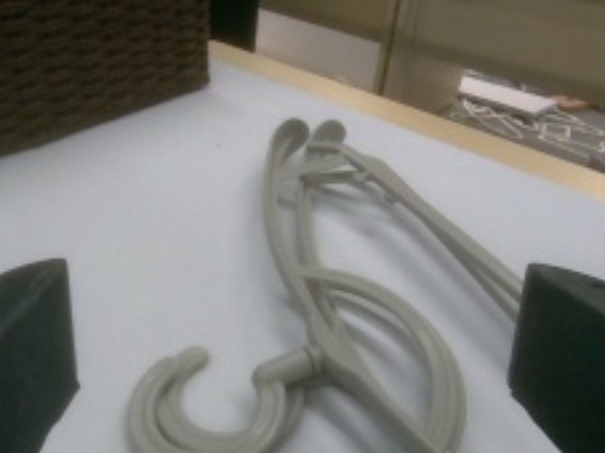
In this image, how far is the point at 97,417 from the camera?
0.757ft

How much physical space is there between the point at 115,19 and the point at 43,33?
6.2 centimetres

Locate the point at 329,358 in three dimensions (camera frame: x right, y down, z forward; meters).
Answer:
(0.011, 0.056, 0.247)

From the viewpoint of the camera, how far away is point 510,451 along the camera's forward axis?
24.3 cm

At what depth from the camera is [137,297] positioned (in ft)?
0.966

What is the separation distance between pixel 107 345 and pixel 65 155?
0.658 feet

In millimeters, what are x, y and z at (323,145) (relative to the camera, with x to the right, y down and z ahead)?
(13, -54, 396)

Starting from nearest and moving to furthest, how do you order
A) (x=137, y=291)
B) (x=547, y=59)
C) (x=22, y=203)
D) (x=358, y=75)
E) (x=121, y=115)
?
1. (x=137, y=291)
2. (x=22, y=203)
3. (x=121, y=115)
4. (x=547, y=59)
5. (x=358, y=75)

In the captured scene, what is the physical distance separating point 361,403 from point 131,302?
4.93 inches

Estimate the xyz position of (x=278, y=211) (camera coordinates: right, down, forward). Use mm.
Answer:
(-17, -9, 376)

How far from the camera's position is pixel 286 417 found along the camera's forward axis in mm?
234

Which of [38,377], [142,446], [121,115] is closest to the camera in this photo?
[38,377]

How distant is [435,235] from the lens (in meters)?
0.342

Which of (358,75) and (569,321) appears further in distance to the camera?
(358,75)

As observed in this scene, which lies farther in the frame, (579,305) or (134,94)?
(134,94)

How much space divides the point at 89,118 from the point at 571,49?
1453 mm

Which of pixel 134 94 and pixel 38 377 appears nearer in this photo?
pixel 38 377

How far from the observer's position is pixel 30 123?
0.409 meters

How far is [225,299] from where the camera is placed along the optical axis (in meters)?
0.301

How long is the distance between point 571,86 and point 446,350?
1544 mm

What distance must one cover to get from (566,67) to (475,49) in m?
0.246

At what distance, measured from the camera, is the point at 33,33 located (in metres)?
0.387

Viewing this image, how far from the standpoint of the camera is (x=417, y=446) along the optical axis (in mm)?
216
